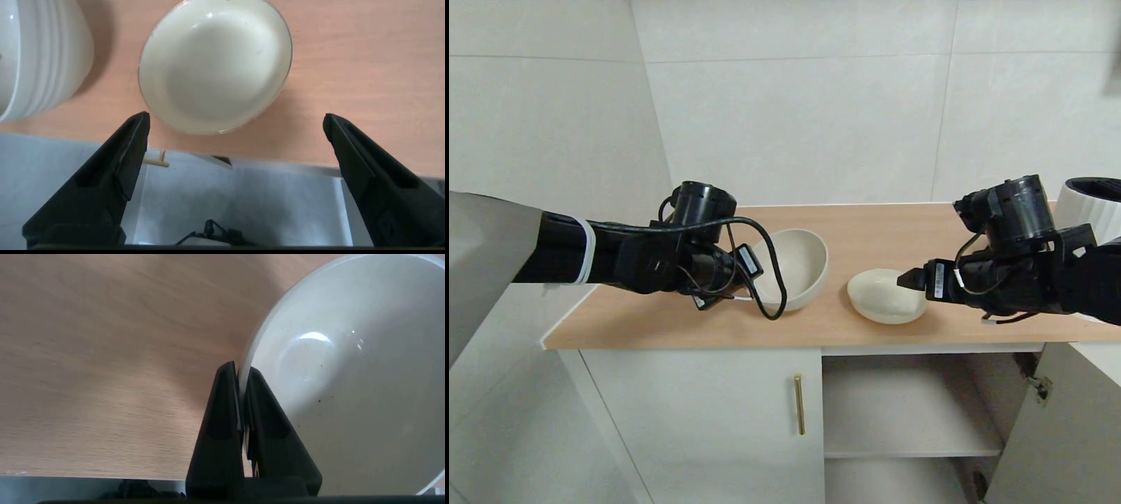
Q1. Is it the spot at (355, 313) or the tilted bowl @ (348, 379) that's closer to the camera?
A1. The spot at (355, 313), by the look of it.

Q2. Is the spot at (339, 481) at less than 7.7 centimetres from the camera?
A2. No.

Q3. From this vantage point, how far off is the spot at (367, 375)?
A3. It's roughly 16.0 centimetres from the lens.

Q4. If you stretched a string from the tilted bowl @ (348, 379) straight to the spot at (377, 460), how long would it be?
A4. That's roughly 5.7 centimetres.

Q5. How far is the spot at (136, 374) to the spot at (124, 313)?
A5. Estimated: 3.8 centimetres.

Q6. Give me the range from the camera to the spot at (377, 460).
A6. Its depth is about 14.6 centimetres.

